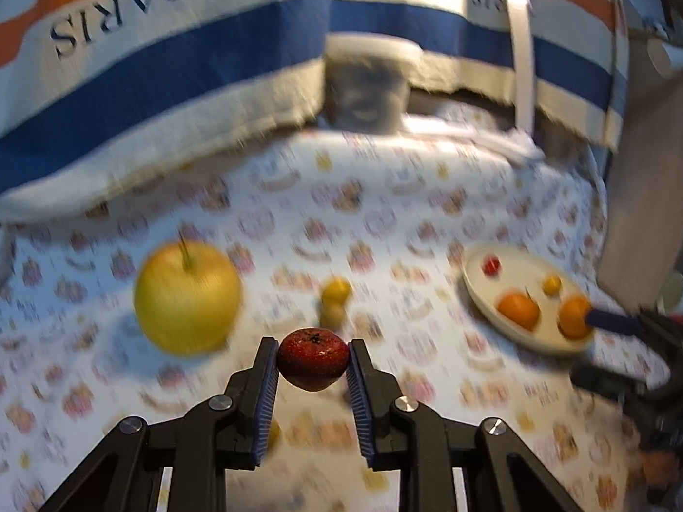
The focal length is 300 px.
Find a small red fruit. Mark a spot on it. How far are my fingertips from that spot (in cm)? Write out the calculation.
Where the fingertips would meet: at (308, 347), depth ≈ 13.1 cm
Small red fruit: at (311, 358), depth ≈ 10.5 cm
Ahead = object depth − fingertip depth = 10.5 − 13.1 = -2.6 cm
Right of the fingertips ≈ 0.1 cm
Down from the fingertips ≈ -0.3 cm
Total distance = √(ahead² + right² + down²) = √((-2.6)² + 0.1² + (-0.3)²) = 2.6 cm
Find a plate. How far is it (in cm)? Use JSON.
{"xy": [523, 270], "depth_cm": 33.2}
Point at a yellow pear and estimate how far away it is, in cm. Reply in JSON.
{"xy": [187, 288], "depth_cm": 18.9}
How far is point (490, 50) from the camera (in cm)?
28.7
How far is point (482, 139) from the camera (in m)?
0.312
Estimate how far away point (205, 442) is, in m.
0.062
